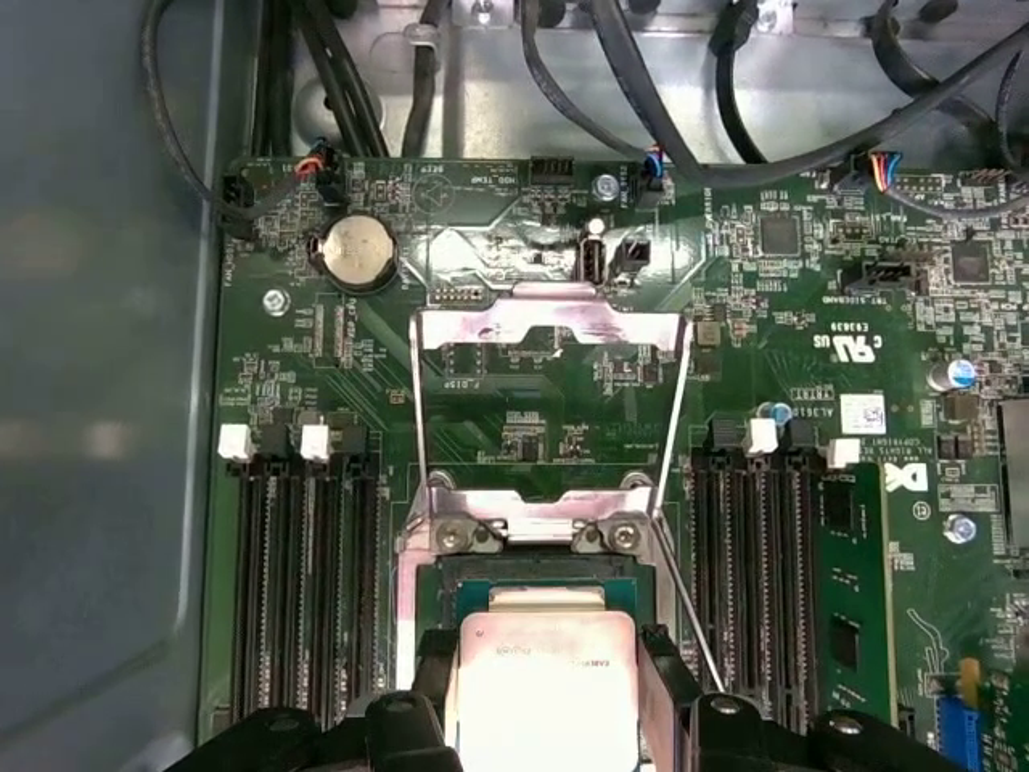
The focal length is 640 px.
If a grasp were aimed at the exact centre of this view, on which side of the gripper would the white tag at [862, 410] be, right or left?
right
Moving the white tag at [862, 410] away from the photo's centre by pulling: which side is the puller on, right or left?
right
